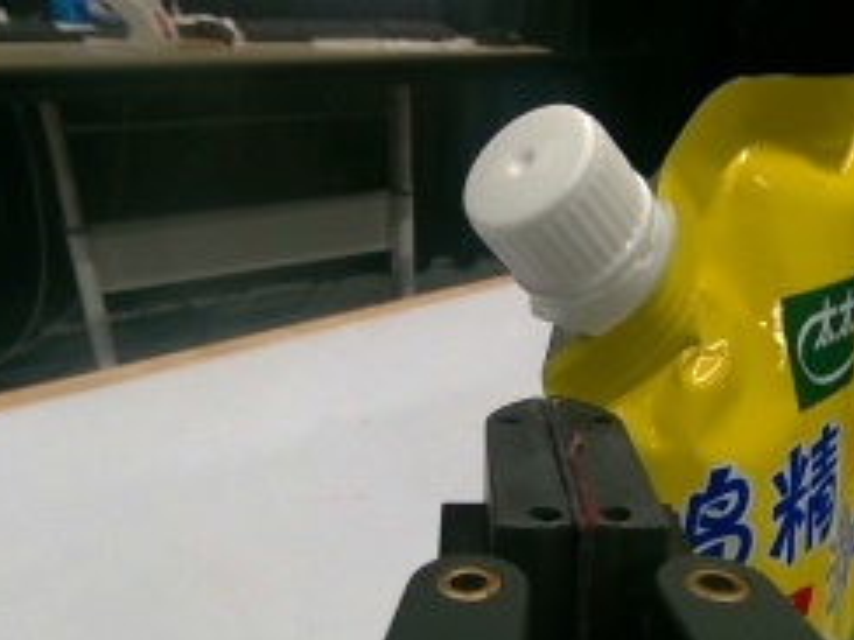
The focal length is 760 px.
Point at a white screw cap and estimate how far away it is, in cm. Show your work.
Position in the image: (568, 218)
Edge pixels: (510, 267), (629, 170)
Span in the image = √((629 - 510)² + (267 - 170)²) = 154 px
Real span ≈ 2.2 cm
Distance = focal length × real span / span in the image = 760 × 2.2 / 154 = 10.9 cm
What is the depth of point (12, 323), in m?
1.720
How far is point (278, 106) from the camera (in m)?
1.651
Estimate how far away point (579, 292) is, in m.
0.113
